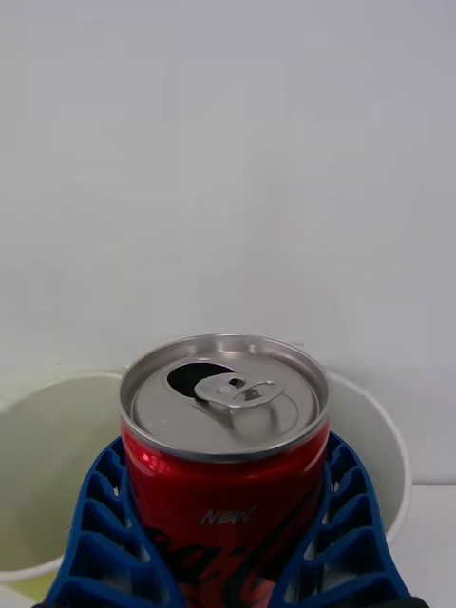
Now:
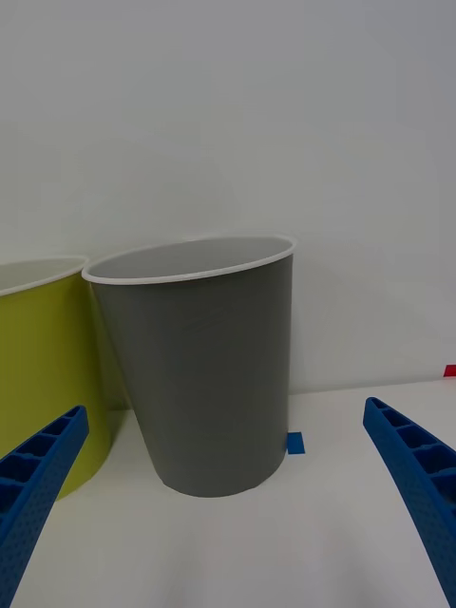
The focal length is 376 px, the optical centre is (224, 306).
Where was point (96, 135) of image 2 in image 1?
[172, 275]
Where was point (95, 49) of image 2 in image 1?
[173, 180]
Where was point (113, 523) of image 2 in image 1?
out of view
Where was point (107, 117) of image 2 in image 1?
[187, 257]
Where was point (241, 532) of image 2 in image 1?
out of view
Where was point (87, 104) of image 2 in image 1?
[162, 241]
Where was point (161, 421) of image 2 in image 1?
out of view
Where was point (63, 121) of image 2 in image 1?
[131, 258]
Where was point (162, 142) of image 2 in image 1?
[255, 287]
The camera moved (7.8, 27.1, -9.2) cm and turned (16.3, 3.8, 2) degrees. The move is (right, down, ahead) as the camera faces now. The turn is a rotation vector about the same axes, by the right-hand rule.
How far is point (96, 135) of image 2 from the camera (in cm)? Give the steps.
Same point in image 1: (172, 275)
Lens distortion: small
Corrected for the turn = (172, 275) rotated by (-16.3, -3.8, -2) degrees = (146, 386)
Disparity in y = 386 - 135 = 251 px
Pixels from centre = 386 - 306 = 80 px
Depth = (focal length * move down - pixels from centre * move ahead) / disparity = (376 * 27.1 - 80 * (-9.2)) / 251 = (10189.6 - (-736)) / 251 = 10925.6 / 251 = 43.5 cm
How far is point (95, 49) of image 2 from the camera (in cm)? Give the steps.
Same point in image 1: (173, 180)
Lens distortion: too large to triangulate
Depth: about 40.6 cm
